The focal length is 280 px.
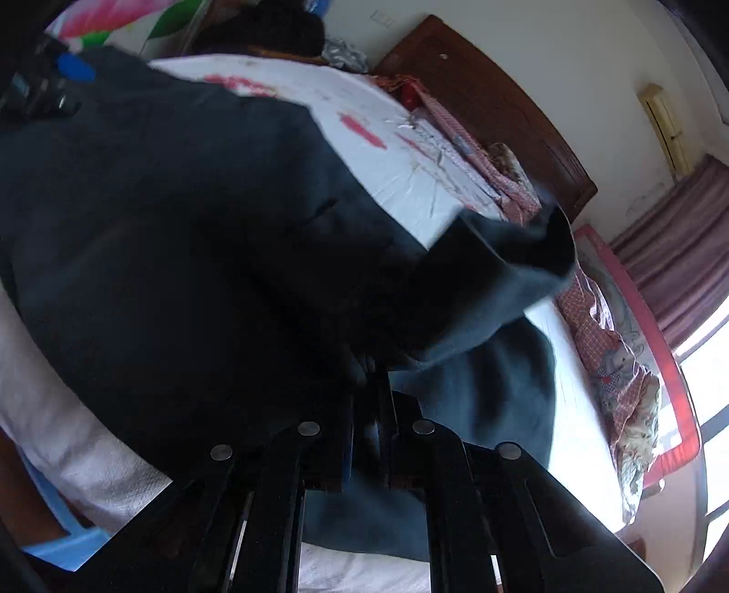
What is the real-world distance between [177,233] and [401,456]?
13.9cm

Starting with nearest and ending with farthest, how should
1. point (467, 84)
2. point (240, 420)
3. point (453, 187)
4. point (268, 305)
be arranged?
point (240, 420) < point (268, 305) < point (453, 187) < point (467, 84)

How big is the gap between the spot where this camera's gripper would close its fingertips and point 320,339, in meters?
0.03

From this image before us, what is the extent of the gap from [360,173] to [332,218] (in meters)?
0.14

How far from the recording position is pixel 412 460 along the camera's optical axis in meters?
0.07

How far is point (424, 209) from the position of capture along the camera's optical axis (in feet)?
1.14

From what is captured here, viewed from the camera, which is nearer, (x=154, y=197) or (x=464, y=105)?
(x=154, y=197)

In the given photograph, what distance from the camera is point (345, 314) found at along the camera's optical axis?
0.14m

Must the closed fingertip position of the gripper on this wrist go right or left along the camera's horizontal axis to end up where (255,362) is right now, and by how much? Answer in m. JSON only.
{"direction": "left", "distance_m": 0.049}

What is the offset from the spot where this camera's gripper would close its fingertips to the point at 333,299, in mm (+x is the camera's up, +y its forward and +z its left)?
(40, 12, 17)

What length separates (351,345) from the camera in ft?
0.43

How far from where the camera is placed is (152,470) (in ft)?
0.22

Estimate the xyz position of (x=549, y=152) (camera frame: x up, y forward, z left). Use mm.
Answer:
(1075, 1435, -1284)

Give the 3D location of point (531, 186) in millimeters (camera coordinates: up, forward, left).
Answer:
(664, 1267, -921)

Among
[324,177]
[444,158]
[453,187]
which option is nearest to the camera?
[324,177]

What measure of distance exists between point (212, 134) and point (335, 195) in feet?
0.35

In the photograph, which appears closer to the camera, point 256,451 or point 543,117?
point 256,451

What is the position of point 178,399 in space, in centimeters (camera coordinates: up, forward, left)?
(-3.6, 8.7, 7.3)

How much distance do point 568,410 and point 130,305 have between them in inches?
19.98

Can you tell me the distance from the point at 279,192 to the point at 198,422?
0.462ft

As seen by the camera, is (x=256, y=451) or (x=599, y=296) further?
(x=599, y=296)

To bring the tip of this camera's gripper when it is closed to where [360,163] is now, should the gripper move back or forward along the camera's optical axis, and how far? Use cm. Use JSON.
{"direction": "forward", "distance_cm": 17.4}

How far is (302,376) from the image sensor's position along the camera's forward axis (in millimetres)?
122

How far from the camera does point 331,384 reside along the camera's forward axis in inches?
4.94

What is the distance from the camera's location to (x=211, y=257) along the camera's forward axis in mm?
123

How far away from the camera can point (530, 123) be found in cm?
135.6
